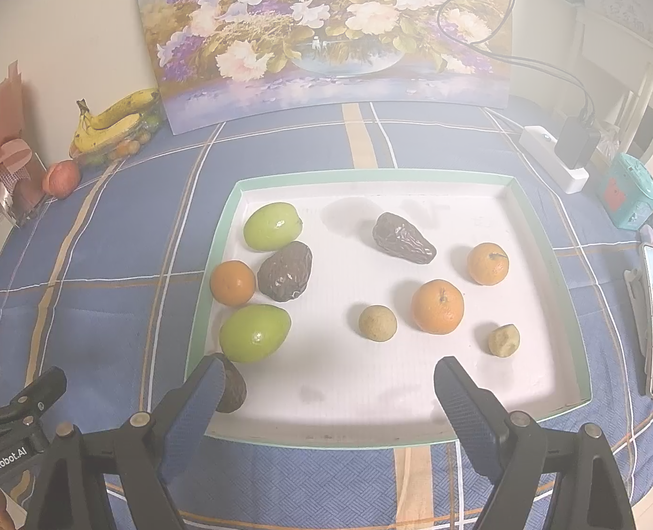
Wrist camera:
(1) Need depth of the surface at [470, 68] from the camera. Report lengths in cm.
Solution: 34.7 centimetres.
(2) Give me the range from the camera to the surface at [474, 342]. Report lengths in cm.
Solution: 19.3 centimetres.
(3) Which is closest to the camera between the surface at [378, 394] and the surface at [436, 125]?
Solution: The surface at [378, 394].
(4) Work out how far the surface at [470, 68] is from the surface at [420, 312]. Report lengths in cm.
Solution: 42.1 centimetres.
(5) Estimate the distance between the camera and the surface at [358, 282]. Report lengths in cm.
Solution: 23.0 centimetres.
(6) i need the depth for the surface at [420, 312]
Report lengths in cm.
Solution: 18.7 centimetres.
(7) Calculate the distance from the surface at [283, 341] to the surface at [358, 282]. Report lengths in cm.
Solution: 7.5 centimetres.
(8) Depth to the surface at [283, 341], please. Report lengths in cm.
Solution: 20.9 centimetres.
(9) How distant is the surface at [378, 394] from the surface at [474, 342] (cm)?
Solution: 8.3 centimetres.
